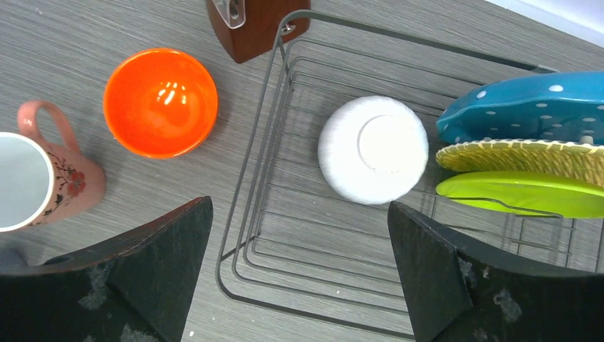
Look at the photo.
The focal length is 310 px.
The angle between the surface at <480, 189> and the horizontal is 82 deg.
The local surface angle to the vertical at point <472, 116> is 3 deg.
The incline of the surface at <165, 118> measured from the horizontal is 2 deg.
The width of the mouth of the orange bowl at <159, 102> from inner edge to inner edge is 101 millimeters.
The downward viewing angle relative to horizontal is 85 deg.
